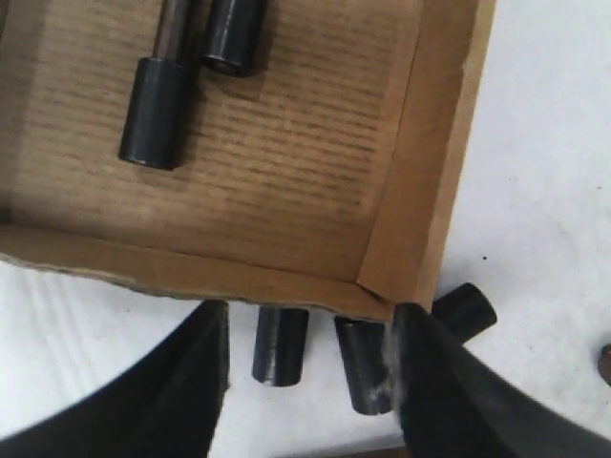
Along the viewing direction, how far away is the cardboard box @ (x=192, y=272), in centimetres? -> 14.9 cm.
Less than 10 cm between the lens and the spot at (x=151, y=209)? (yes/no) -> No.
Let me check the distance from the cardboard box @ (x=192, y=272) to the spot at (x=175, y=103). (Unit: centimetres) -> 5.4 cm.
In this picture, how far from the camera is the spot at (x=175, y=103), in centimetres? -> 15.2 cm.
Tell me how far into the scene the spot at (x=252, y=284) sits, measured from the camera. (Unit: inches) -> 5.8 in.
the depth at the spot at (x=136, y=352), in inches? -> 6.6 in.
